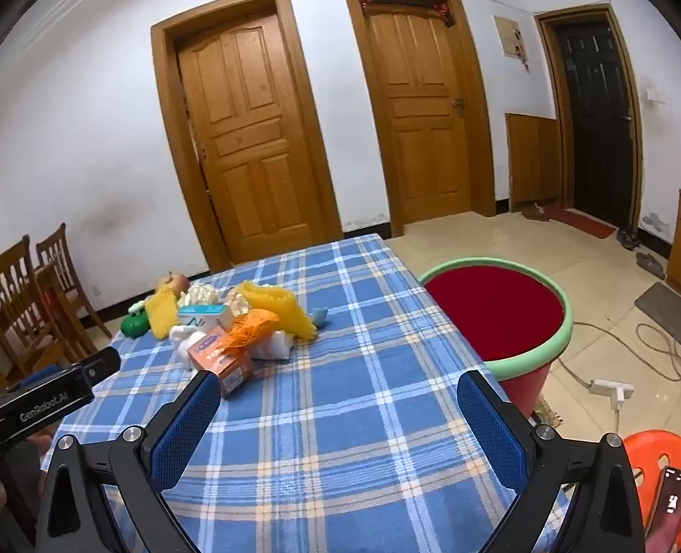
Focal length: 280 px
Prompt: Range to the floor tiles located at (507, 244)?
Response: 163.5 centimetres

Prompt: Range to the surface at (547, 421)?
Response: 36.2 centimetres

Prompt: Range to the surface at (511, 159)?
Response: 192.1 centimetres

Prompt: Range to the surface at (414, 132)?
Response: 193.6 centimetres

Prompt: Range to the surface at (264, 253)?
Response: 216.9 centimetres

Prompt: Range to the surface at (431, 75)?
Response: 174.1 centimetres

